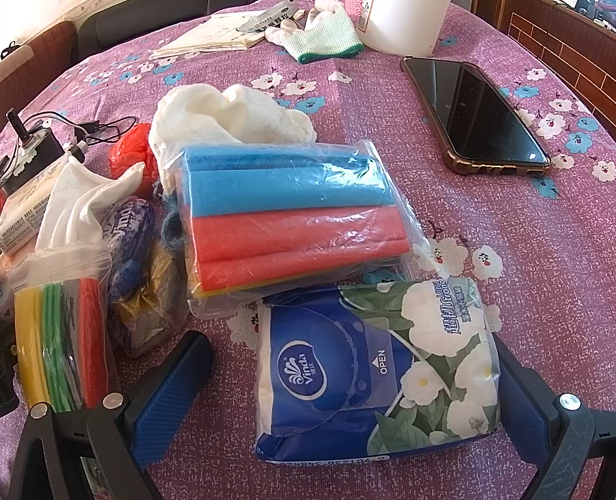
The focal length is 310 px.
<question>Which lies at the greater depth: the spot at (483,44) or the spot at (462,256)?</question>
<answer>the spot at (483,44)</answer>
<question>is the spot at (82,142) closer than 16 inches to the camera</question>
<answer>yes</answer>
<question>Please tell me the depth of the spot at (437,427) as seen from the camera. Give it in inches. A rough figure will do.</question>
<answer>around 3 inches</answer>
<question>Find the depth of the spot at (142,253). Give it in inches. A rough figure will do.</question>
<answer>around 5 inches</answer>
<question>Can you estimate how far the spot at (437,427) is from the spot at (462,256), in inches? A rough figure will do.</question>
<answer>around 3 inches</answer>
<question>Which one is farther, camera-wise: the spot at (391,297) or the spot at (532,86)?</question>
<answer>the spot at (532,86)</answer>
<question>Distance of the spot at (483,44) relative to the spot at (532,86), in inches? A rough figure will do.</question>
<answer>around 3 inches</answer>
